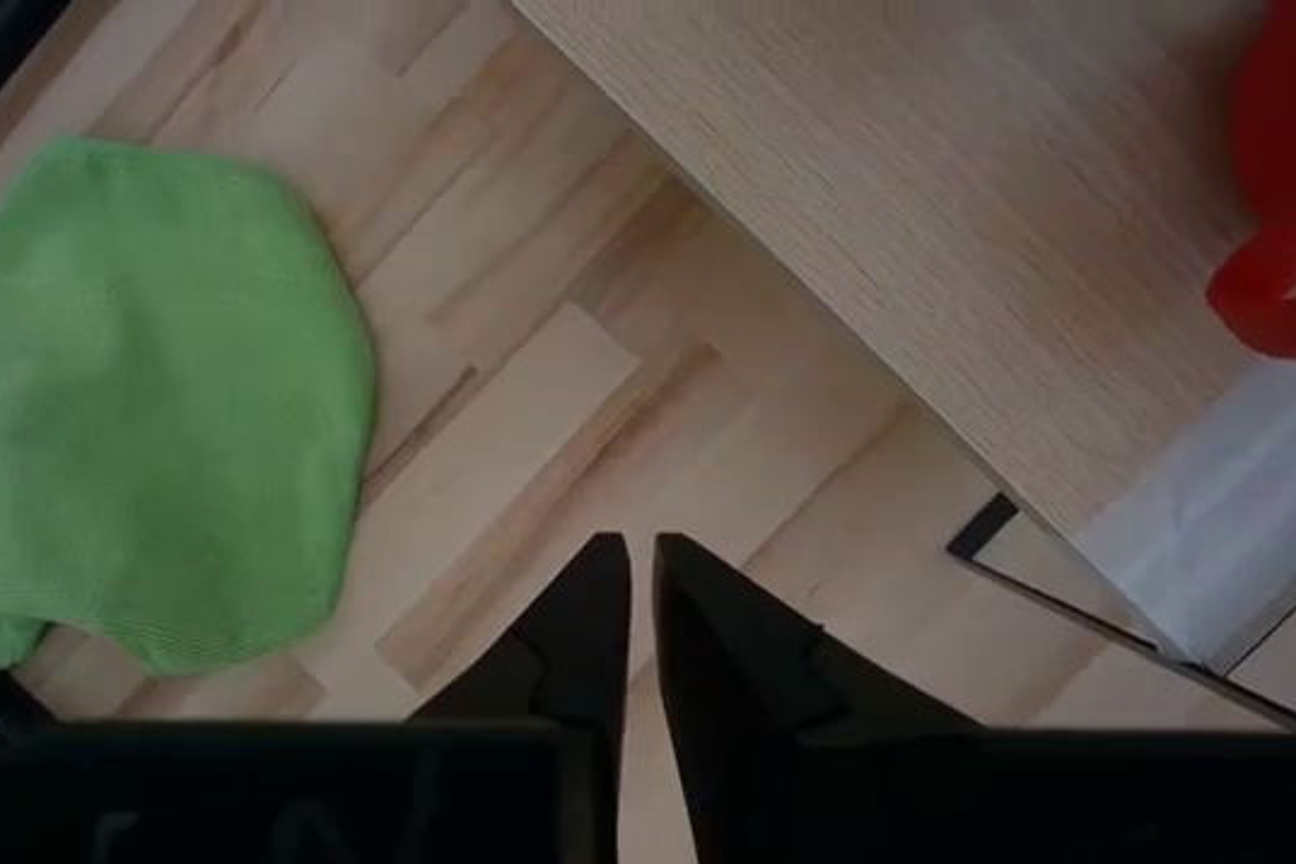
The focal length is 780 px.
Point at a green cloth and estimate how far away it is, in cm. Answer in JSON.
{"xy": [102, 483], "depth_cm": 31.0}
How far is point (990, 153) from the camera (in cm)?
18.6
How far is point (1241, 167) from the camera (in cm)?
17.3
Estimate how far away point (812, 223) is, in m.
0.188
